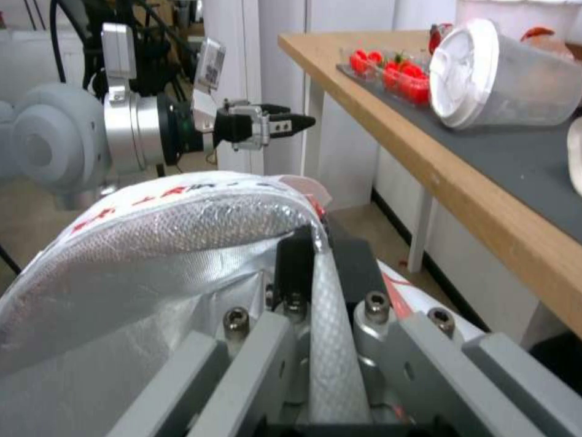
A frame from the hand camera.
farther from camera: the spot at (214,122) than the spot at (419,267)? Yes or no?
no
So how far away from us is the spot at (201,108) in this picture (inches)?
The distance between the lens and the spot at (201,108) is 13.3 inches.
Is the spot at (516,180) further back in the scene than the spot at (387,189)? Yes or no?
no
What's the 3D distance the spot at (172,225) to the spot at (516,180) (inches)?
The estimated distance from the spot at (516,180) to the spot at (172,225) is 11.1 inches.
